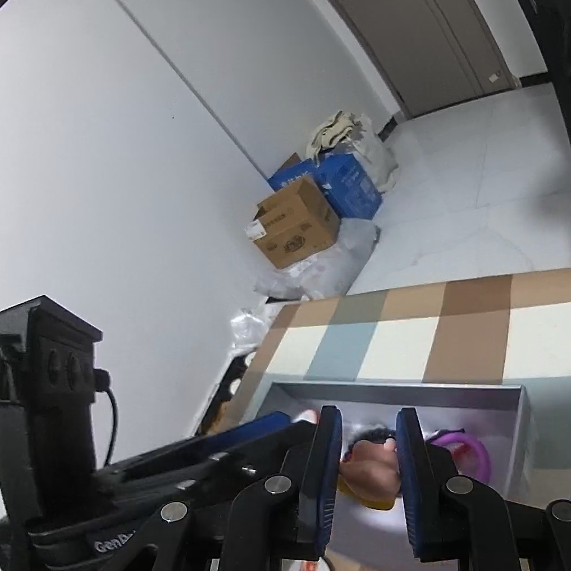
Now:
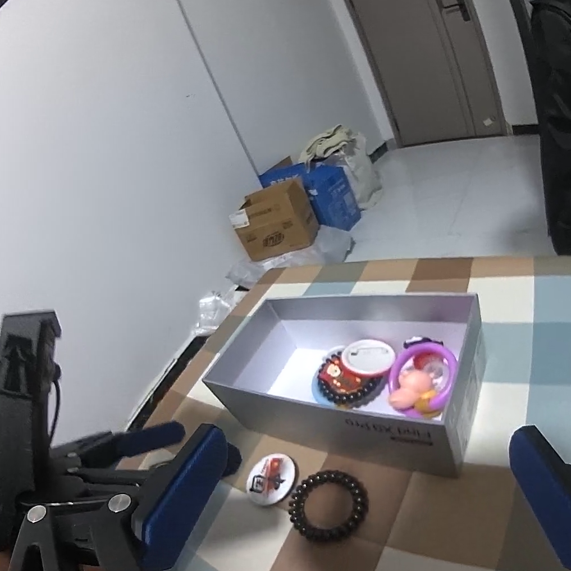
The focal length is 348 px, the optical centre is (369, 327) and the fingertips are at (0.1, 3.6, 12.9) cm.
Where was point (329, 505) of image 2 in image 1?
out of view
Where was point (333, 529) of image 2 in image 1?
out of view
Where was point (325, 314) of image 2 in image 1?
[342, 397]
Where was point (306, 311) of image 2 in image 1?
[321, 392]
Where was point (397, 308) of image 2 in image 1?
[426, 394]
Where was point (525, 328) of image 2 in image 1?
out of view
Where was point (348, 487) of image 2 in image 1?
out of view
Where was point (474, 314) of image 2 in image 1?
[522, 411]
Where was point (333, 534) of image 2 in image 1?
out of view
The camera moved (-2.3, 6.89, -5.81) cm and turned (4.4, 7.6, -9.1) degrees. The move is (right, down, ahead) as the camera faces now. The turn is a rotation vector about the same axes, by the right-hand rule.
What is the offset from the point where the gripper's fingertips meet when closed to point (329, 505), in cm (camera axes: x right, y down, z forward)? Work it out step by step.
In image 1: out of view, so can't triangulate
Estimated depth ≈ 20.1 cm
Right of the camera ≈ -2.6 cm
Down from the camera ≈ 11.4 cm
From the fingertips = (right, down, depth) - fingertips = (-2.6, 11.4, 20.1) - (0.1, 3.6, 12.9) = (-2.7, 7.8, 7.2) cm
Would the fingertips close on that exact spot? no
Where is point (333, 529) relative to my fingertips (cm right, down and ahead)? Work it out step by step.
In image 1: out of view, so can't triangulate
Estimated depth ≈ 18.0 cm
Right of the camera ≈ -2.1 cm
Down from the camera ≈ 11.9 cm
From the fingertips = (right, down, depth) - fingertips = (-2.1, 11.9, 18.0) - (0.1, 3.6, 12.9) = (-2.2, 8.3, 5.1) cm
Would the fingertips close on that exact spot? no
